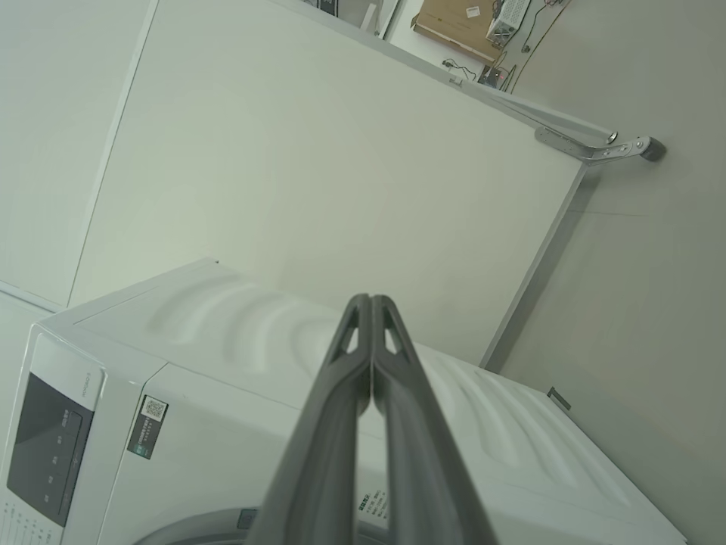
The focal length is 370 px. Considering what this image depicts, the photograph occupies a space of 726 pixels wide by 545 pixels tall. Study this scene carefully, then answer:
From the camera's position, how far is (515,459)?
0.485m

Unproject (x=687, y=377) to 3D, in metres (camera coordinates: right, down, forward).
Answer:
(0.492, 0.159, 0.560)

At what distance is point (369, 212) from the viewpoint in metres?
0.909

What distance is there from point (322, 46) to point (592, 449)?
38.60 inches

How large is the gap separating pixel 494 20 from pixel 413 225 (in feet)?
7.603

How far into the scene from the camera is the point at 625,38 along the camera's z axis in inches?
43.00

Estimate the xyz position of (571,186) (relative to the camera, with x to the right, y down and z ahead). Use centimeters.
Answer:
(52.4, -21.7, 94.3)

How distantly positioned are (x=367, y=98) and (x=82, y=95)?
0.627 m

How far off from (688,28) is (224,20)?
1.080 metres

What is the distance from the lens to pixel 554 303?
3.108 feet

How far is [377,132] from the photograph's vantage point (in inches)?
35.00

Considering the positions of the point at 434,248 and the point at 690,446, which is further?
the point at 434,248

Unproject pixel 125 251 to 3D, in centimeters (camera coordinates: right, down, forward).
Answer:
(-55.8, -4.9, 85.7)

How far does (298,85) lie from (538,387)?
2.950 ft

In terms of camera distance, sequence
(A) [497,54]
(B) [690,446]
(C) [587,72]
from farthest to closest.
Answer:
(A) [497,54], (C) [587,72], (B) [690,446]

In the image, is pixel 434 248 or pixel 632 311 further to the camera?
pixel 434 248

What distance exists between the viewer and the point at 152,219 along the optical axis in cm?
85.2

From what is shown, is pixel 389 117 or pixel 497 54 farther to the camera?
pixel 497 54

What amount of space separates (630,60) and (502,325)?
0.837 m

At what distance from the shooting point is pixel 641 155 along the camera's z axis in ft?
2.600

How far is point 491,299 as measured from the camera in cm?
95.9

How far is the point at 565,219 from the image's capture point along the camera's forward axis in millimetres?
1047

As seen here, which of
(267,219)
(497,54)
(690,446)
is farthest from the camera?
(497,54)
